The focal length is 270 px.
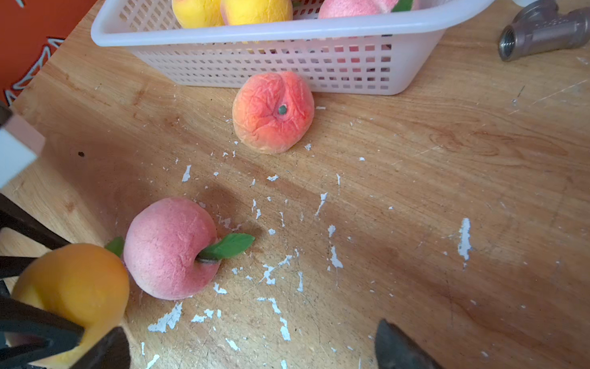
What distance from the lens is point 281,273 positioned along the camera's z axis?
0.224 m

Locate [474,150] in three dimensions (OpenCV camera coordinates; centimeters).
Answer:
(13.6, -2.4, 23.4)

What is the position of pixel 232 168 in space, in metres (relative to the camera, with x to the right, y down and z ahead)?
(-0.067, -0.016, 0.276)

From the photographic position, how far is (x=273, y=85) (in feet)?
0.714

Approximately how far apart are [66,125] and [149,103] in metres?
0.163

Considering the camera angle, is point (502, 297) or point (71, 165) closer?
point (502, 297)

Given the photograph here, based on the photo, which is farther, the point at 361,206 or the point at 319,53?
the point at 361,206

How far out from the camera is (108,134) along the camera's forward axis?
13.52 inches

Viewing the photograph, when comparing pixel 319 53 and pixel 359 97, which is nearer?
pixel 319 53

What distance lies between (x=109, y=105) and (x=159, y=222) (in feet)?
0.966

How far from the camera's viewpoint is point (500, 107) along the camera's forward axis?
243mm

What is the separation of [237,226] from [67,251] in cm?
13.3

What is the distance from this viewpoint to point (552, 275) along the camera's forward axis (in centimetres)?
19.4

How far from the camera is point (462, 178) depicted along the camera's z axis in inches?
8.95

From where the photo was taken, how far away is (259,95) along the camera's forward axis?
0.216 m

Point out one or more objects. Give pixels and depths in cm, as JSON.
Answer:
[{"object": "blushed peach", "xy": [272, 112], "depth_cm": 21.9}]

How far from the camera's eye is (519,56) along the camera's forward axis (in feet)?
0.821

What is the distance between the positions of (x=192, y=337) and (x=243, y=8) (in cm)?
29.3
